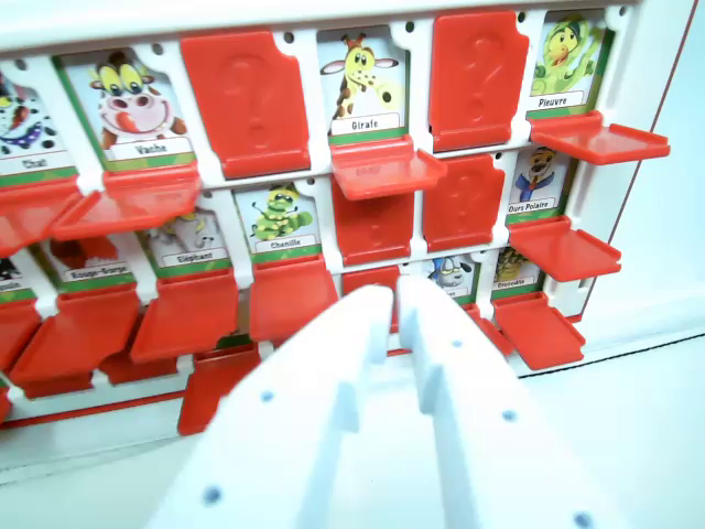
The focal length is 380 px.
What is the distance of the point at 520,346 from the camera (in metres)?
0.152

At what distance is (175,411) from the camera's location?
16.5 centimetres

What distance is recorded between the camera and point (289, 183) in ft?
0.407

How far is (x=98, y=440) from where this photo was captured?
0.163 metres

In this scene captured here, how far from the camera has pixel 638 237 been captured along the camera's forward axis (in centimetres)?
18.3

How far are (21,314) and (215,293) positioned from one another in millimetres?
62

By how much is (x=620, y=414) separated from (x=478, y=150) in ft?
0.552

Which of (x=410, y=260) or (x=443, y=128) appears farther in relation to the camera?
(x=410, y=260)

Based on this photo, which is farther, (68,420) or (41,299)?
(68,420)

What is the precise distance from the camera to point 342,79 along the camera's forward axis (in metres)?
0.107

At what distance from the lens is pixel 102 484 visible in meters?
0.168

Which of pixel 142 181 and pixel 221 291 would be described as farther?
pixel 221 291

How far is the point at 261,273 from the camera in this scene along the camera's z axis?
133 mm

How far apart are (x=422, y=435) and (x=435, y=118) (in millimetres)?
147

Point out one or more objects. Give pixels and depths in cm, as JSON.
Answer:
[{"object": "Girafe card", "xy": [361, 83], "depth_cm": 10.9}, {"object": "white game board", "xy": [661, 66], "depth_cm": 11.5}, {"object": "pale tabletop", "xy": [650, 441], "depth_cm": 19.4}]

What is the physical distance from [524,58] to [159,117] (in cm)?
10.2

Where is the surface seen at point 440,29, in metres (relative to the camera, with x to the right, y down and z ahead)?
(0.022, -0.057, 0.099)

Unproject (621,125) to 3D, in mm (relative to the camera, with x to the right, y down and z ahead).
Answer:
(87, -41, 124)
